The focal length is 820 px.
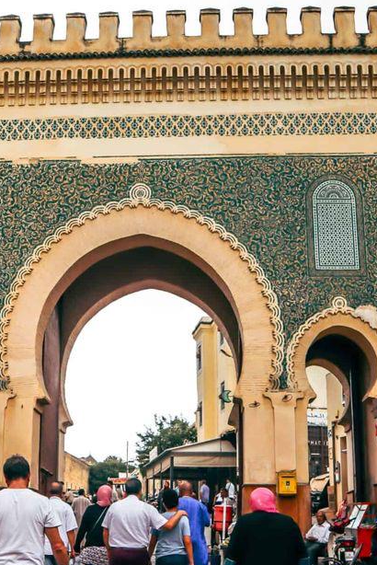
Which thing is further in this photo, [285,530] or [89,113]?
[89,113]

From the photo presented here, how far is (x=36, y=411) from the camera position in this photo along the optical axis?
1430 cm

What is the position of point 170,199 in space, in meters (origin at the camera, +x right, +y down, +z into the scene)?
(-0.34, -1.52, 15.12)

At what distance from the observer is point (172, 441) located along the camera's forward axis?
43754 millimetres

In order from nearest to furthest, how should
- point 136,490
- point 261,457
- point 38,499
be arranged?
point 38,499
point 136,490
point 261,457

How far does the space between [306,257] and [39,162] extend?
527 cm

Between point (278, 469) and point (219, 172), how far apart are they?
18.1 feet

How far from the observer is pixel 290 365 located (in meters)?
14.2

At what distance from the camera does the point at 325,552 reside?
12.5 metres

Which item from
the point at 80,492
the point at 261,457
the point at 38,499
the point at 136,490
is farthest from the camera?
the point at 80,492

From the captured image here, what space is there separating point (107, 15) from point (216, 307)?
6.17 m

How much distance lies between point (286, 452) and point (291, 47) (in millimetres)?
7587

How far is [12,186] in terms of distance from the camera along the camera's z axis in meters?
15.2

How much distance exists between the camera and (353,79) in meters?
15.8

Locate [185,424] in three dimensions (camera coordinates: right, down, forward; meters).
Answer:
(-0.17, 7.87, 44.82)

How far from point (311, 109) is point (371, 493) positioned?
726cm

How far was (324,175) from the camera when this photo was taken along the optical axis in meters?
15.3

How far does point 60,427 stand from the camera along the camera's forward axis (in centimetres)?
1681

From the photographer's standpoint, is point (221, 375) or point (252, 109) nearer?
point (252, 109)

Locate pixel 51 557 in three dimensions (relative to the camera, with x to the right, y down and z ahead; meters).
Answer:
(-1.38, 2.75, 7.95)

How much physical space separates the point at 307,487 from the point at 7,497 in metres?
9.63

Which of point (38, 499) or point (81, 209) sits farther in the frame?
point (81, 209)

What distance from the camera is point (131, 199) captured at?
15.1m
